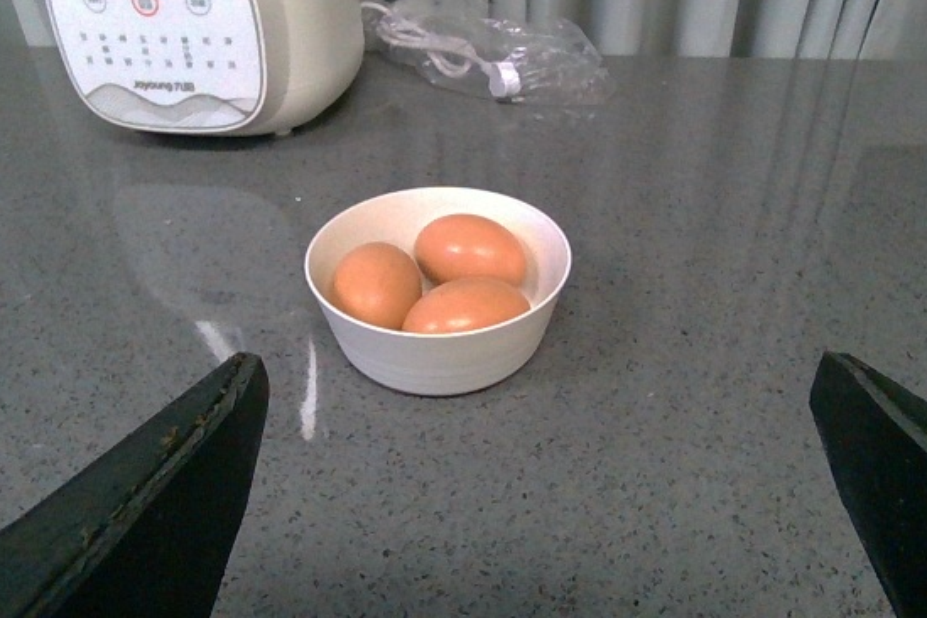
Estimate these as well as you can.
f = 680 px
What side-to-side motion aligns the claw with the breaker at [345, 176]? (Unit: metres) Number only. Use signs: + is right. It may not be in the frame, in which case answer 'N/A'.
N/A
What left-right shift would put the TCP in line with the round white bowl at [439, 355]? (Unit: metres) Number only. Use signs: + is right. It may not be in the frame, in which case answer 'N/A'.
-0.021
